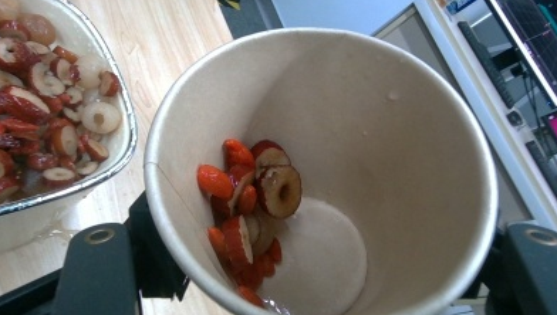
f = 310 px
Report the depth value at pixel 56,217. 225 mm.
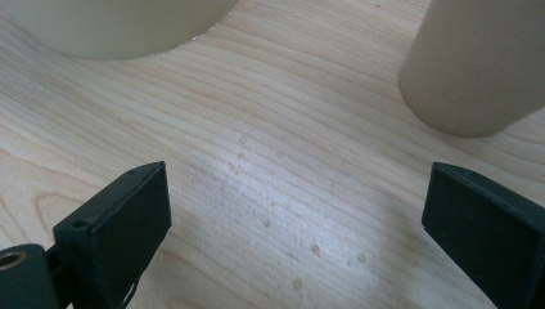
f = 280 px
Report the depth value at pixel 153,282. 97 mm.
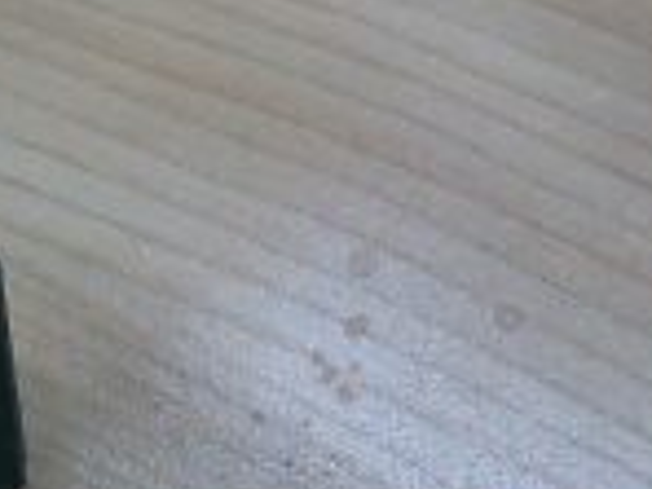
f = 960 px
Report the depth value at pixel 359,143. 115 mm.
